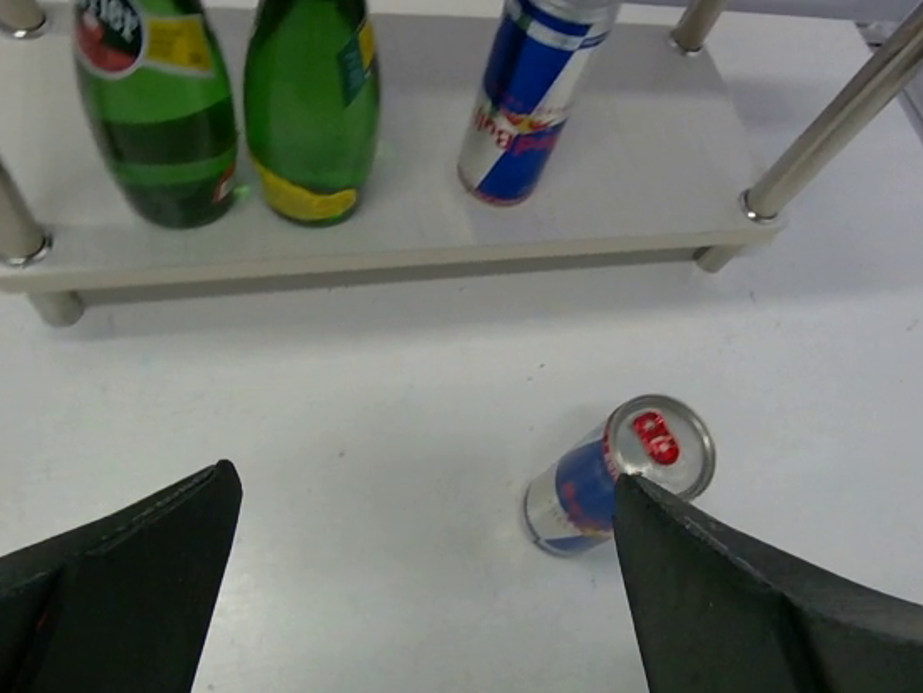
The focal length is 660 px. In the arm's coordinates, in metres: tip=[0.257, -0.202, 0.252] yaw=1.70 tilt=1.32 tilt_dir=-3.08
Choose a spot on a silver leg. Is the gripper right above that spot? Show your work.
Silver leg: at (59, 309)
Going straight down, the gripper lands at: (335, 616)
Error right in the picture ≈ -0.173 m
Error up in the picture ≈ 0.160 m
Picture right, in the arm's axes = (cos(yaw), sin(yaw)) = (cos(1.70), sin(1.70)) = (-0.129, 0.992)
Picture up, in the arm's axes = (-sin(yaw), cos(yaw)) = (-0.992, -0.129)
Move = error right × picture right + error up × picture up = -0.173 × (-0.129, 0.992) + 0.160 × (-0.992, -0.129) = (-0.136, -0.192) m
Target = tip + move = (0.257, -0.202) + (-0.136, -0.192) = (0.121, -0.394) m
Distance to move = √((-0.136)² + (-0.192)²) = 0.235 m
Lined up (within 0.02 m)? 0.235 ≥ 0.02, so no
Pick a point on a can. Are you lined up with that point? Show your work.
Can: at (657, 440)
Going straight down, the gripper lands at: (335, 616)
Error right in the picture ≈ 0.124 m
Error up in the picture ≈ 0.064 m
Picture right, in the arm's axes = (cos(yaw), sin(yaw)) = (cos(1.70), sin(1.70)) = (-0.129, 0.992)
Picture up, in the arm's axes = (-sin(yaw), cos(yaw)) = (-0.992, -0.129)
Move = error right × picture right + error up × picture up = 0.124 × (-0.129, 0.992) + 0.064 × (-0.992, -0.129) = (-0.079, 0.115) m
Target = tip + move = (0.257, -0.202) + (-0.079, 0.115) = (0.178, -0.087) m
Distance to move = √((-0.079)² + 0.115²) = 0.140 m
Lined up (within 0.02 m)? 0.140 ≥ 0.02, so no
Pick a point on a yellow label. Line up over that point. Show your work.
Yellow label: at (291, 200)
Going straight down, the gripper lands at: (335, 616)
Error right in the picture ≈ -0.048 m
Error up in the picture ≈ 0.197 m
Picture right, in the arm's axes = (cos(yaw), sin(yaw)) = (cos(1.70), sin(1.70)) = (-0.129, 0.992)
Picture up, in the arm's axes = (-sin(yaw), cos(yaw)) = (-0.992, -0.129)
Move = error right × picture right + error up × picture up = -0.048 × (-0.129, 0.992) + 0.197 × (-0.992, -0.129) = (-0.189, -0.073) m
Target = tip + move = (0.257, -0.202) + (-0.189, -0.073) = (0.068, -0.275) m
Distance to move = √((-0.189)² + (-0.073)²) = 0.203 m
Already lined up (within 0.02 m)? 0.203 ≥ 0.02, so no
